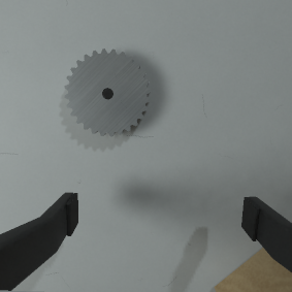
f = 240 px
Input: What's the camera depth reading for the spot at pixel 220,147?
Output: 0.16 metres
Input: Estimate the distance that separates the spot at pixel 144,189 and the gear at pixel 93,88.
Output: 0.07 metres
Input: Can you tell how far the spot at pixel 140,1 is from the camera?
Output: 0.14 metres
